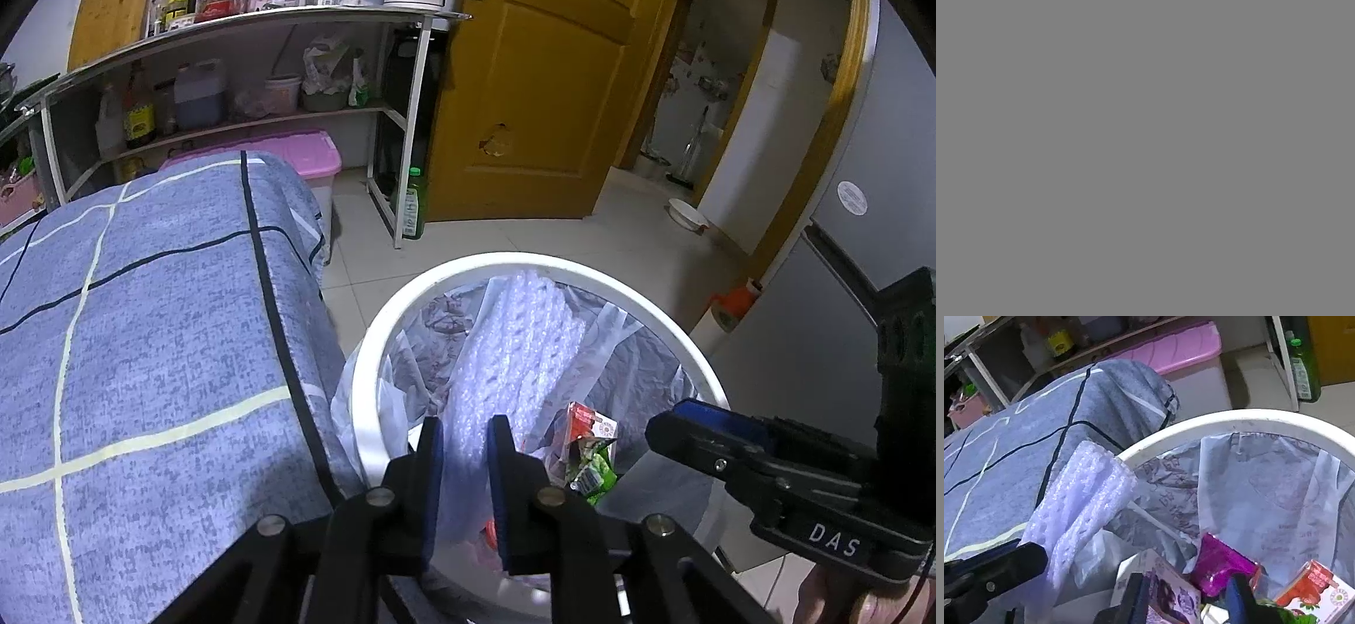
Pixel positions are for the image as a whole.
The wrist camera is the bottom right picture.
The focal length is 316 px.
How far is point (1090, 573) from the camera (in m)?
0.235
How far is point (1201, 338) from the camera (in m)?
0.920
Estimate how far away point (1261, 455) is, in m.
0.243
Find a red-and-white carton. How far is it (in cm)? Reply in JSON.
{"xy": [1319, 596], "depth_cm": 22.2}
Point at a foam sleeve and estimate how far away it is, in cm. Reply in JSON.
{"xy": [1085, 498], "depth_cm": 15.8}
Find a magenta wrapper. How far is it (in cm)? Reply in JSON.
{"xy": [1222, 565], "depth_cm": 27.9}
